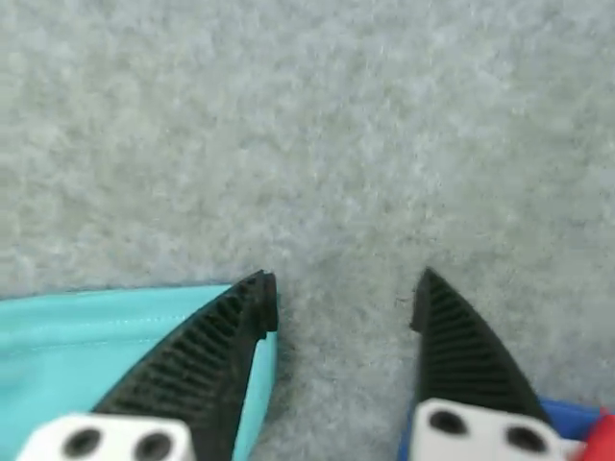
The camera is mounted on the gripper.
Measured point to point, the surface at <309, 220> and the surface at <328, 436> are 0.078 m apart.
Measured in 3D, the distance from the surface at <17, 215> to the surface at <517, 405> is 0.151 m.
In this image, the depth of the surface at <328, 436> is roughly 0.157 m.
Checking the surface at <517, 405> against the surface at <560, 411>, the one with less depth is the surface at <517, 405>.
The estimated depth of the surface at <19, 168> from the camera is 0.142 m.
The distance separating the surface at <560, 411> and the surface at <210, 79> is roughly 0.168 m.
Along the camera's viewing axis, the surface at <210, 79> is 0.148 m out.
